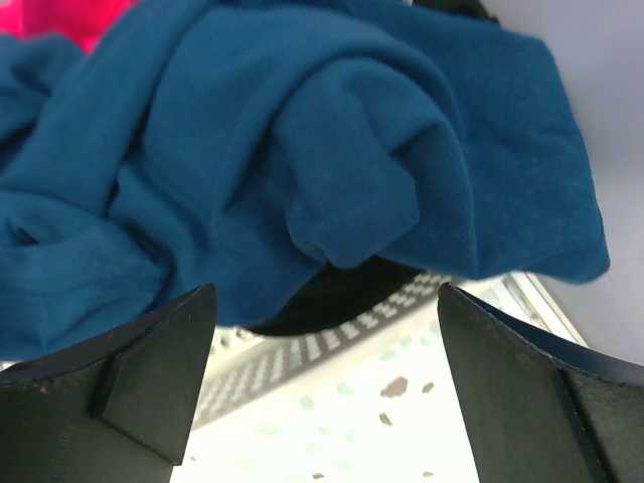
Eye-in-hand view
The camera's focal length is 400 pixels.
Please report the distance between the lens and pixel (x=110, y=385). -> 7.8 centimetres
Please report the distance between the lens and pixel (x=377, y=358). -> 27.6 centimetres
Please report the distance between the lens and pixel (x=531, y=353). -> 8.3 centimetres
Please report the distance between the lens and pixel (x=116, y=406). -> 8.0 centimetres
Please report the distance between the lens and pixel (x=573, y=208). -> 17.6 centimetres
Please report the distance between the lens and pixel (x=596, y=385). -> 6.2 centimetres
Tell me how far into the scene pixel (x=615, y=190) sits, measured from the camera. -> 21.6 centimetres
